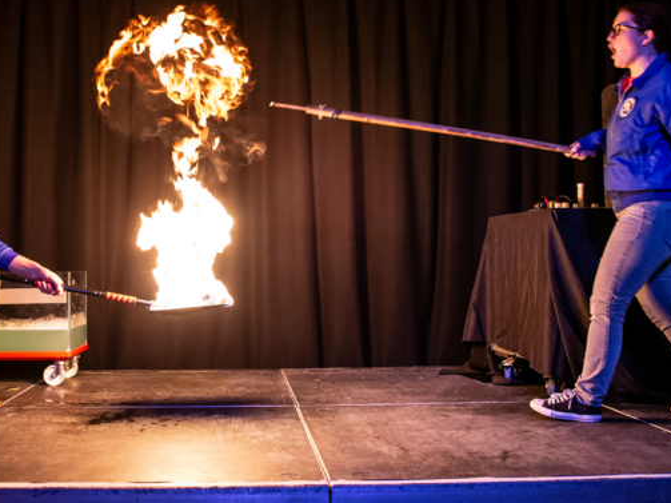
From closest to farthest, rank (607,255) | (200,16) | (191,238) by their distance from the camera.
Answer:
(607,255)
(191,238)
(200,16)

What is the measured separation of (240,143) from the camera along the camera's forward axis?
14.7 feet

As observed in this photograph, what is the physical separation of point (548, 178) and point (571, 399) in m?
2.21

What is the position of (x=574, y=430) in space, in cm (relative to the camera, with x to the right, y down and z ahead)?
(100, 75, 272)

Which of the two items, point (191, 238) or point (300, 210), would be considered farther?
point (300, 210)

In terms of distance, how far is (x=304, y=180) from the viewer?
4.54m

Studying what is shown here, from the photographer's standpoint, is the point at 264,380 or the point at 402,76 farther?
the point at 402,76

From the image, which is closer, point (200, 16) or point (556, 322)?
point (556, 322)

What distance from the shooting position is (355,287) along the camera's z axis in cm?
454

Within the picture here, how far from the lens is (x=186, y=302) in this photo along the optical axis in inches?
117

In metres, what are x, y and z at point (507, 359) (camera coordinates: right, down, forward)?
(1.02, 0.64, 3.79)

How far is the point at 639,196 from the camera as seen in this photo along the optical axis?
9.07 feet

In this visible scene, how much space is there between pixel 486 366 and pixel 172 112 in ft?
9.10

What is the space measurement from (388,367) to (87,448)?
2.51m

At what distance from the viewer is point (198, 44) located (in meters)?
4.07

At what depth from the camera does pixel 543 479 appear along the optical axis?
210 cm

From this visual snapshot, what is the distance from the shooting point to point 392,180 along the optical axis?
15.0 ft

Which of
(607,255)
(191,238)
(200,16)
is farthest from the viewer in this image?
(200,16)

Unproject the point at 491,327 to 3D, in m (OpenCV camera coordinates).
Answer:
(0.95, 0.47, 3.91)

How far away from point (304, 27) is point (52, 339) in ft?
9.23

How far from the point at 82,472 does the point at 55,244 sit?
2.73 m

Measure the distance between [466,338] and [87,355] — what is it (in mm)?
2650

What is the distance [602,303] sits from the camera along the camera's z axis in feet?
9.15
